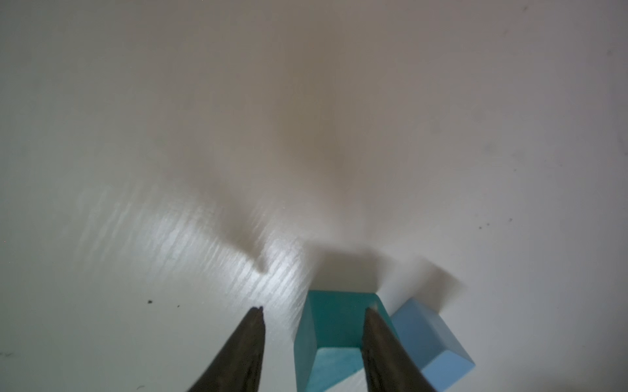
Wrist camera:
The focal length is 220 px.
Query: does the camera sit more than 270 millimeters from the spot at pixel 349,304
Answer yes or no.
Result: No.
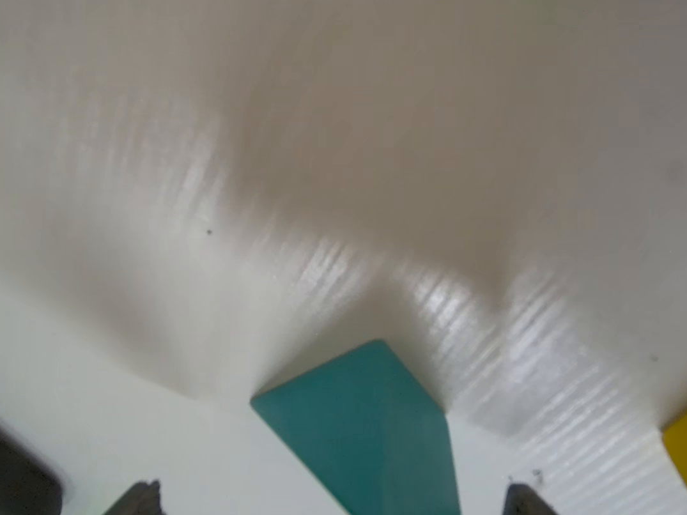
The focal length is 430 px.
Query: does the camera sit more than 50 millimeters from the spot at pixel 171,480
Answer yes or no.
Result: Yes.
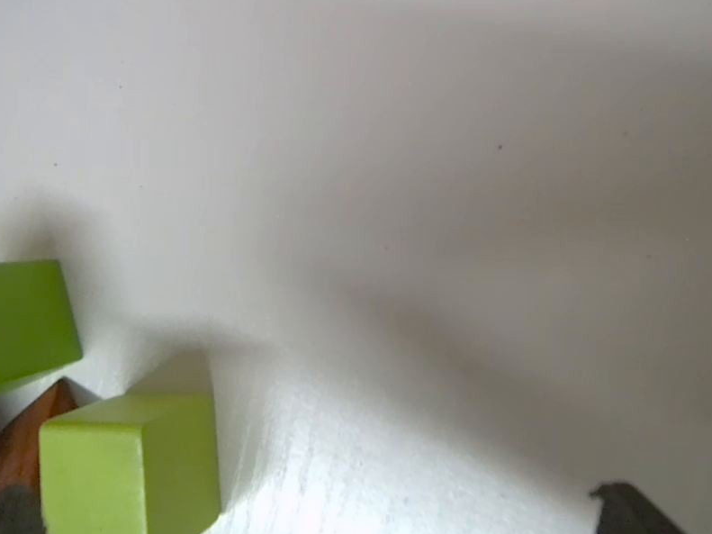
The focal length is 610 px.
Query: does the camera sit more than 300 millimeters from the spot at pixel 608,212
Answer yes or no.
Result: No.
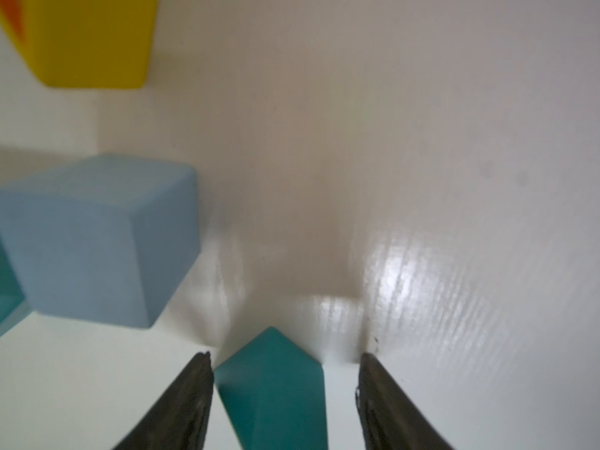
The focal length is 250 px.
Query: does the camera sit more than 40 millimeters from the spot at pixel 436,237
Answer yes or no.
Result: Yes.
